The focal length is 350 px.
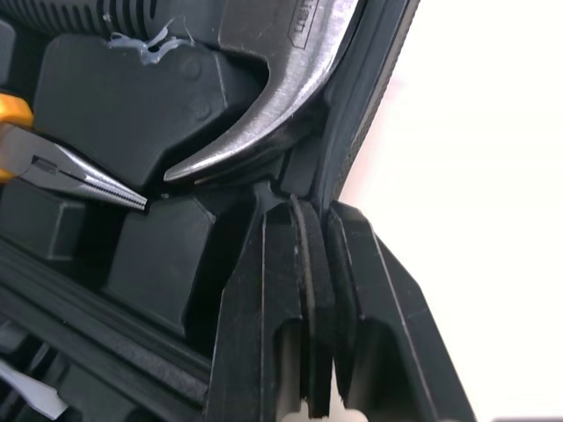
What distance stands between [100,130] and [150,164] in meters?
0.024

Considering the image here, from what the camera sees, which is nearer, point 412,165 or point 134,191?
point 134,191

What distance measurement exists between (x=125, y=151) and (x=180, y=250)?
0.119 ft

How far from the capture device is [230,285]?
64 mm

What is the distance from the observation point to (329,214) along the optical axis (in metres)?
0.085

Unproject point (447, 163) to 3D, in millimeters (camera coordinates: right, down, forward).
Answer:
(71, -21, 147)

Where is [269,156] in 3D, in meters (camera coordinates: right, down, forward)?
(-0.003, -0.017, 0.104)

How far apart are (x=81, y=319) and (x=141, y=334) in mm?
21

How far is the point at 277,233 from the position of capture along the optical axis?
2.87 inches

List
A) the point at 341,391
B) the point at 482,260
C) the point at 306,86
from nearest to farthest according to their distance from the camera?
the point at 341,391 → the point at 306,86 → the point at 482,260

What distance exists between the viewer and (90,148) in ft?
0.360

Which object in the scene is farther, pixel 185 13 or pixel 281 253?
pixel 185 13

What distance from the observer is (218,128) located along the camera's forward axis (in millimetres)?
98

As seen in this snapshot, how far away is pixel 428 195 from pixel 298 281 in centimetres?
10.0

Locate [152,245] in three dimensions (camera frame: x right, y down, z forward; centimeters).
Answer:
(-3.7, 1.0, 9.8)

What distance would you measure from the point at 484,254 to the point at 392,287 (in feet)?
0.280

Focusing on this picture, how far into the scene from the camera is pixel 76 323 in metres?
0.097

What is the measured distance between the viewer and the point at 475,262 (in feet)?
0.413

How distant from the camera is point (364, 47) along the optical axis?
8.7 centimetres

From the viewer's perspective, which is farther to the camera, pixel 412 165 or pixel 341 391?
pixel 412 165

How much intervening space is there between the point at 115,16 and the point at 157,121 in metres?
0.039

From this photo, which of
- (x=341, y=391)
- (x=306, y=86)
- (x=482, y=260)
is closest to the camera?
(x=341, y=391)

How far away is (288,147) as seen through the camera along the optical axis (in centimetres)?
10.7
